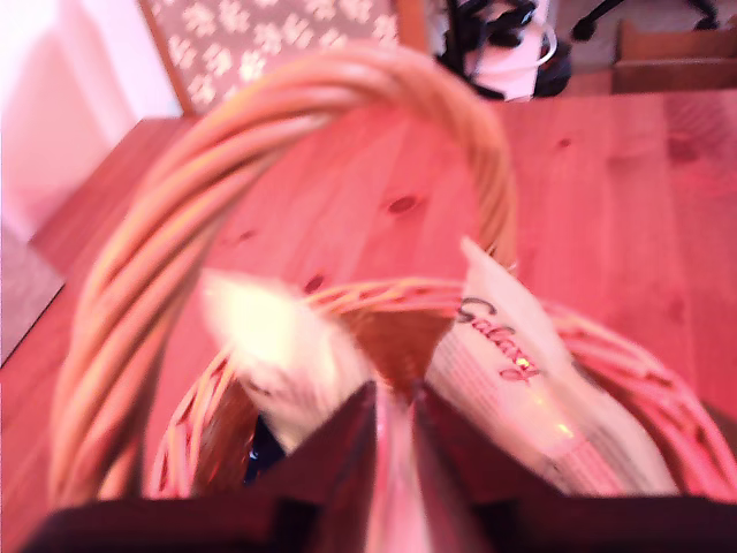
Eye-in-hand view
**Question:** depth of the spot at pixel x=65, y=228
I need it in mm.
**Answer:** 536 mm

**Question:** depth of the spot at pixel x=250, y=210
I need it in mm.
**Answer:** 492 mm

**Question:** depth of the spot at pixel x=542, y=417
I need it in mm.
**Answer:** 165 mm

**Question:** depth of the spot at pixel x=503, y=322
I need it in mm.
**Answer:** 177 mm

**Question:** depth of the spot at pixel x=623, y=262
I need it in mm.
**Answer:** 363 mm

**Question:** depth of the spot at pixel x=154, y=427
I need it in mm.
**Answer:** 357 mm

